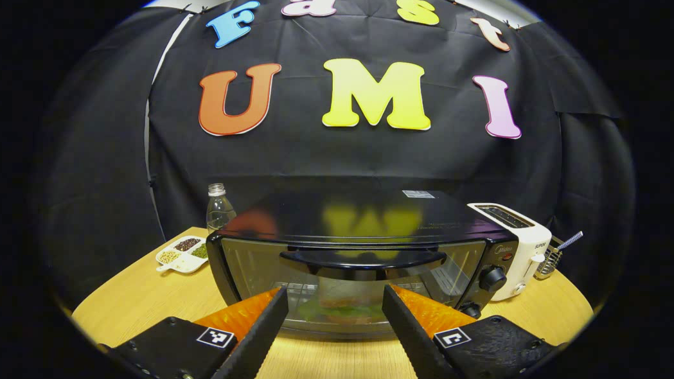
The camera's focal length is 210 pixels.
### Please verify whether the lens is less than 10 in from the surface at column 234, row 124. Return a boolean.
False

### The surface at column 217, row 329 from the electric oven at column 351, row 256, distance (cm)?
10.2 cm.

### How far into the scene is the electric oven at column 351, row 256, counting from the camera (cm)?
13.6 cm.

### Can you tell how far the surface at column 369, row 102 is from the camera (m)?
0.536 m.

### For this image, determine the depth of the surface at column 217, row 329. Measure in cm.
6.4 cm.

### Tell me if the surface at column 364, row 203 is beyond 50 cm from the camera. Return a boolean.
False

